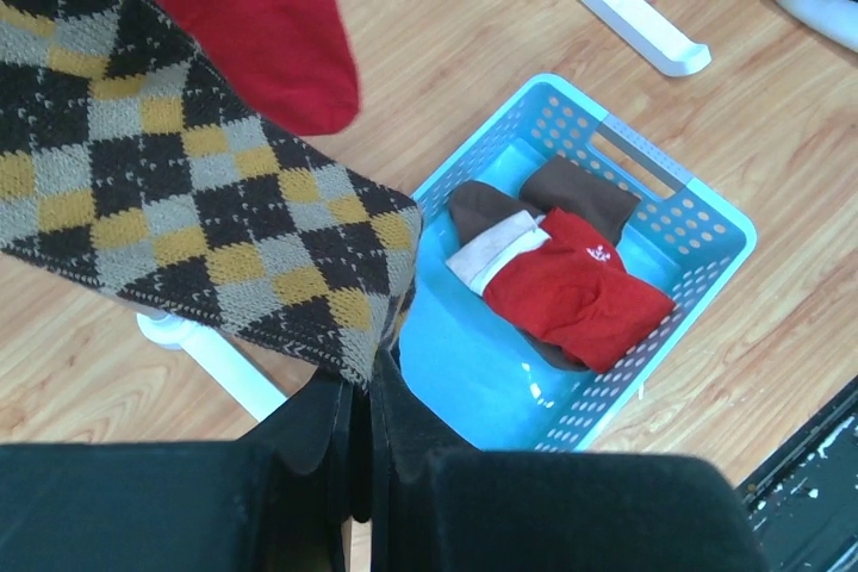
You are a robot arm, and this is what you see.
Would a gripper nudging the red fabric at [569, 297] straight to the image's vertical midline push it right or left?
left
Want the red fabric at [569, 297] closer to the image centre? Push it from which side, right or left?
right
